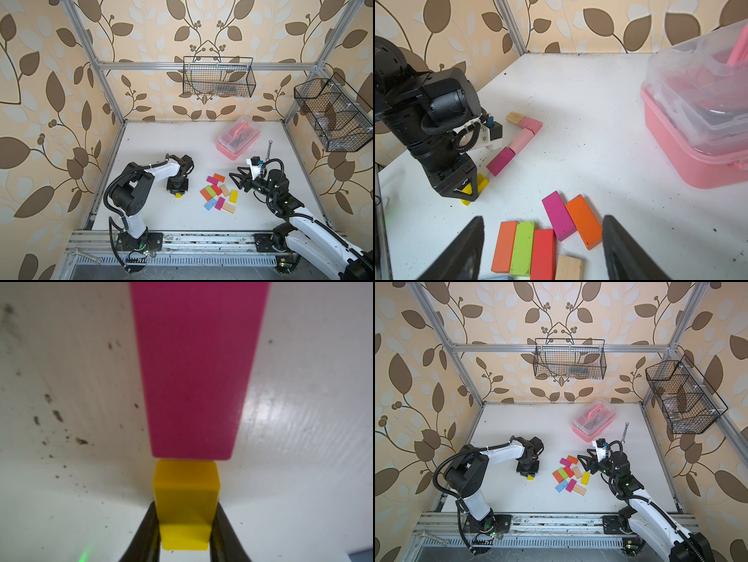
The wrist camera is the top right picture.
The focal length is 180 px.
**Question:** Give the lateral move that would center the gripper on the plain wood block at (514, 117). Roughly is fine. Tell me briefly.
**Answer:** Probably 3 inches left.

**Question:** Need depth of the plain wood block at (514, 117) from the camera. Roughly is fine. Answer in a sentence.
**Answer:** I'd estimate 19 inches.

